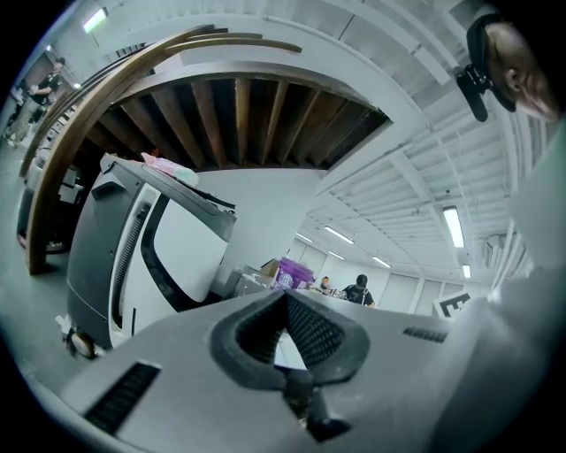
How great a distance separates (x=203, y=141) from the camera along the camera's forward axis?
107.9cm

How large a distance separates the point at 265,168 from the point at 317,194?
1.277m

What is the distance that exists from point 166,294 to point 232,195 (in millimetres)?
1457

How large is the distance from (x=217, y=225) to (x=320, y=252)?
19.239 feet

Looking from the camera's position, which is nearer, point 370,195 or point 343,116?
point 343,116

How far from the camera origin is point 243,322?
0.062m

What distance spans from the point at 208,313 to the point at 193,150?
5.502ft

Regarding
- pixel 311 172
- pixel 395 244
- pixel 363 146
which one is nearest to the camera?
pixel 363 146

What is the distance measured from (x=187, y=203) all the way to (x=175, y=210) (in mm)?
47

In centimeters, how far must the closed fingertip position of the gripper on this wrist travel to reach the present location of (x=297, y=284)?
44.5

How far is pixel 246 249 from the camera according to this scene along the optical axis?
166.7 centimetres

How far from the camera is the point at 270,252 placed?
5.777 ft

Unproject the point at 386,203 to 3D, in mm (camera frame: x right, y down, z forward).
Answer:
(1894, -387, 2105)

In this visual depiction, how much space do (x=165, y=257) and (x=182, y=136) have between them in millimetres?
1191

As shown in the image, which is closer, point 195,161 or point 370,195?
point 195,161

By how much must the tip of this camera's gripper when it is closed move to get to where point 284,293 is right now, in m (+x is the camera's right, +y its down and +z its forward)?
(-0.007, 0.003, -0.008)

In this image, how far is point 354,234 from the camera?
155.86 inches

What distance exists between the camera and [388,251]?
12.160ft

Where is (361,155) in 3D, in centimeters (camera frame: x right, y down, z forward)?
(89.5, -80.4, 131.3)

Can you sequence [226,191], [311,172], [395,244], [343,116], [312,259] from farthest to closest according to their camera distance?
[312,259], [395,244], [311,172], [226,191], [343,116]

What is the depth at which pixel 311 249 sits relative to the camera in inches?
230.22

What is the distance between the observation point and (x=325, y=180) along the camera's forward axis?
6.910 feet

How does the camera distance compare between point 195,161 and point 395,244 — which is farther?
point 395,244

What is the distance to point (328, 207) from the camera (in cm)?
325.6

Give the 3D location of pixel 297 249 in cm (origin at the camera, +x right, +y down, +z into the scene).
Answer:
(61.8, 111.8, 582.8)

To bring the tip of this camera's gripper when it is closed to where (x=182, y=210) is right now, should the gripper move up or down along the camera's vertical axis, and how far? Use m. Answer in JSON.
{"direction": "up", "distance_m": 0.102}

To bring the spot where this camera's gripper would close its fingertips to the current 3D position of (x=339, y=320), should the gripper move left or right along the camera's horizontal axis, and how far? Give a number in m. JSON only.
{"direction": "right", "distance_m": 0.022}
